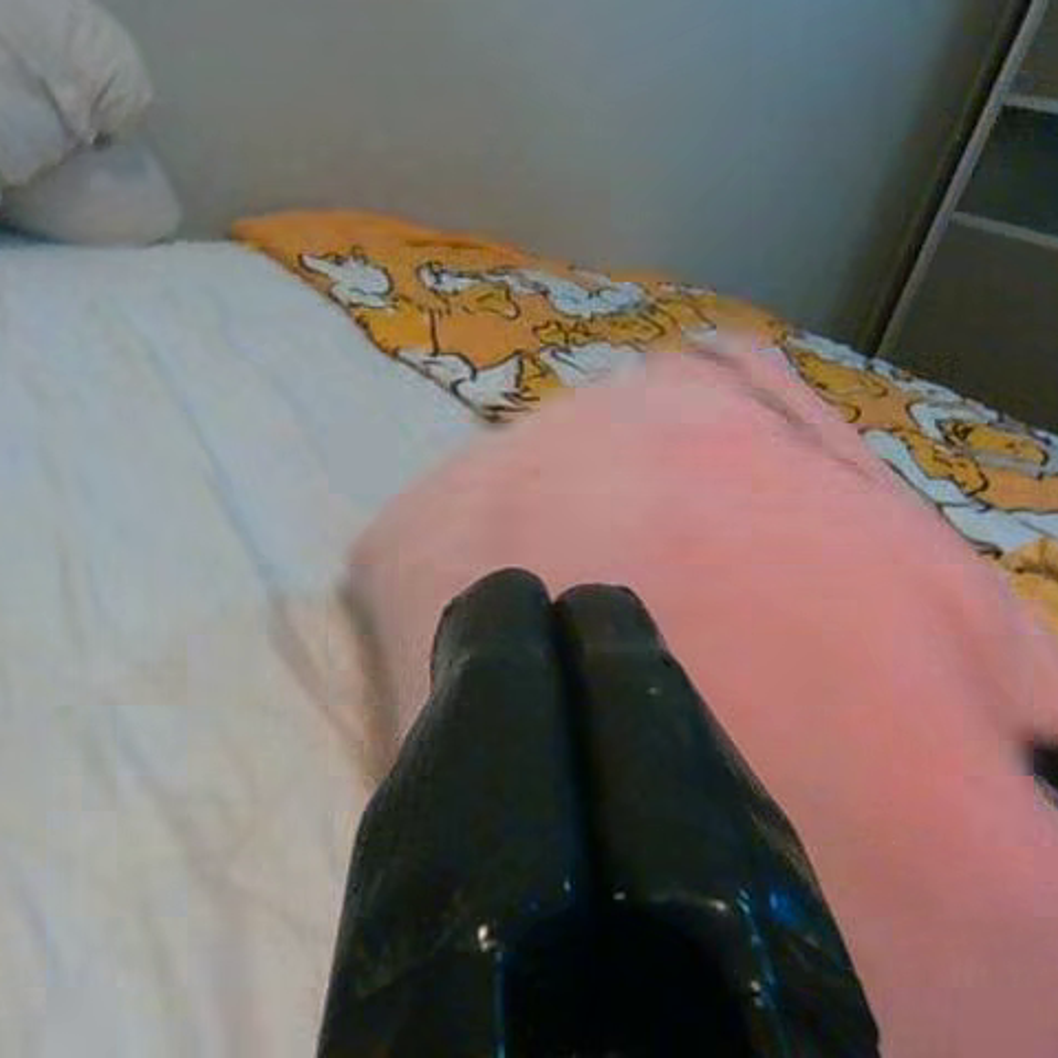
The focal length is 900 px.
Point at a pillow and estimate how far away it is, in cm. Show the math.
Position in the image: (109, 197)
Edge pixels: (7, 192), (173, 192)
Size in pixels = 173 − 7 = 166 px
Real size ≈ 19.0 cm
Distance = focal length × real size ÷ size in pixels = 900 × 19.0 ÷ 166 = 103.0 cm
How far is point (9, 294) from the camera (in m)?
0.79
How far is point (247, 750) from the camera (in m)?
0.40
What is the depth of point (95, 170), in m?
0.94
